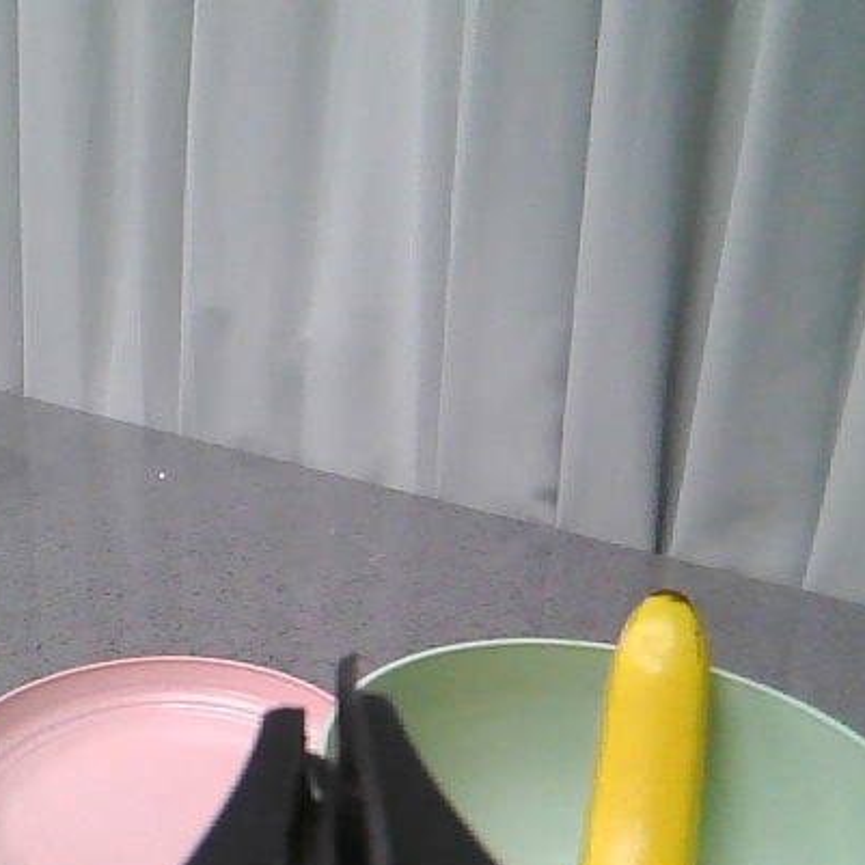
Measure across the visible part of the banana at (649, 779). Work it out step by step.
Actual size ~ 3.7 cm
Endpoints: (596, 775), (701, 784)
Size in the image = sqrt((701 - 596)**2 + (784 - 775)**2) = 105 px
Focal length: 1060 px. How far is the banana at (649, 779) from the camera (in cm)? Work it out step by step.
Distance = focal length * actual size / size in the image = 1060 * 3.7 / 105 = 37.4 cm
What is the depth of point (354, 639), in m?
0.675
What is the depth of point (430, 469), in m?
0.960
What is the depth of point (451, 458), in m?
0.939
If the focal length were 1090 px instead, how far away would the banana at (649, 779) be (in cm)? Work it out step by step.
Distance = focal length * actual size / size in the image = 1090 * 3.7 / 105 = 38.4 cm
